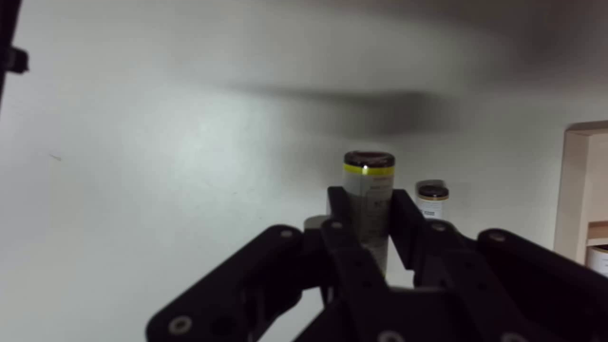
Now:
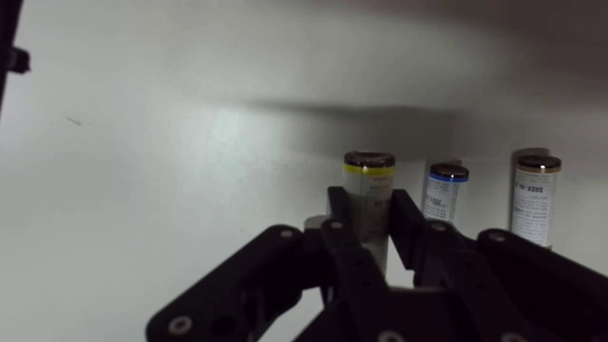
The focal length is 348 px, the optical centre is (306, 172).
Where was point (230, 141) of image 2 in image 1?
[189, 173]
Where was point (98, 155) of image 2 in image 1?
[76, 185]
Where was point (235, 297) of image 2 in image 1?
on the gripper
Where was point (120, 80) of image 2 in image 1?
[96, 124]
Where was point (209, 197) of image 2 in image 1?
[171, 219]
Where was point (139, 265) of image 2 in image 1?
[112, 277]
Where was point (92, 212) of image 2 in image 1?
[70, 232]
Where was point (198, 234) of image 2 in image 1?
[162, 250]
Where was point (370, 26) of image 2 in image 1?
[300, 84]
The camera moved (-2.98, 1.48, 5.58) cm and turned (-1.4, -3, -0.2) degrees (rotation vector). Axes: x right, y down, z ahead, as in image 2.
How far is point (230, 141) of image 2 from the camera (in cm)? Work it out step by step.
Match in image 1: (189, 173)
Lens distortion: small
Without the rotation = (189, 173) rotated by (1.4, 3, 0.2) degrees = (209, 164)
Disparity in y = 164 - 141 = 23 px
Pixels from centre = 164 - 172 = -8 px
Depth = (focal length * move down - pixels from centre * move ahead) / disparity = (348 * 1.48 - (-8) * 5.58) / 23 = (515.04 - (-44.64)) / 23 = 559.68 / 23 = 24.3 cm
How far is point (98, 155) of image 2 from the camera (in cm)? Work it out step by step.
Match in image 1: (76, 185)
Lens distortion: small
Without the rotation = (76, 185) rotated by (1.4, 3, 0.2) degrees = (101, 175)
Disparity in y = 175 - 155 = 20 px
Pixels from centre = 175 - 172 = 3 px
Depth = (focal length * move down - pixels from centre * move ahead) / disparity = (348 * 1.48 - 3 * 5.58) / 20 = (515.04 - 16.74) / 20 = 498.3 / 20 = 24.9 cm
